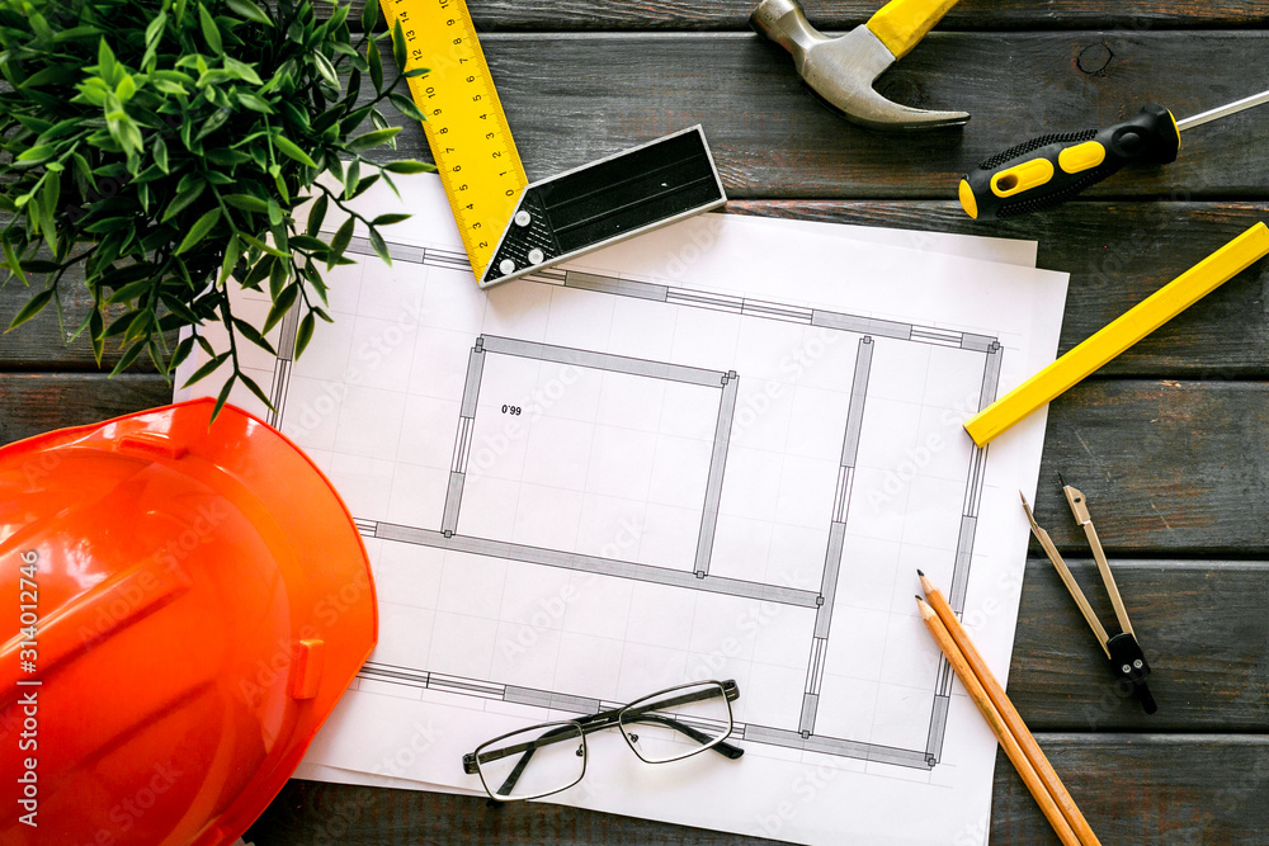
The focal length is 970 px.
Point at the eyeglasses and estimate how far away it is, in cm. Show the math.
Location: (638, 726)
Endpoints: (468, 774), (737, 698)
Span in pixels = √((737 - 468)² + (774 - 698)²) = 280 px
Physical span ≈ 14.1 cm
Depth = focal length × physical span / span in pixels = 970 × 14.1 / 280 = 48.8 cm
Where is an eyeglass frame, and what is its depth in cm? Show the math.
Location: (603, 724)
Endpoints: (463, 770), (730, 712)
Span in pixels = √((730 - 463)² + (770 - 712)²) = 273 px
Physical span ≈ 13.7 cm
Depth = focal length × physical span / span in pixels = 970 × 13.7 / 273 = 48.7 cm
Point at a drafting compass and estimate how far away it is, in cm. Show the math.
Location: (1126, 637)
Endpoints: (1062, 487), (1151, 713)
Span in pixels = √((1151 - 1062)² + (713 - 487)²) = 243 px
Physical span ≈ 12.2 cm
Depth = focal length × physical span / span in pixels = 970 × 12.2 / 243 = 48.7 cm
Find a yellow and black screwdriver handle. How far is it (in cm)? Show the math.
Location: (1067, 164)
Endpoints: (961, 202), (1174, 128)
Span in pixels = √((1174 - 961)² + (202 - 128)²) = 225 px
Physical span ≈ 10.9 cm
Depth = focal length × physical span / span in pixels = 970 × 10.9 / 225 = 47.0 cm
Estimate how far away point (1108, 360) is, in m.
0.489
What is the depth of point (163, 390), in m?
0.496
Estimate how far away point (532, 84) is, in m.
0.492
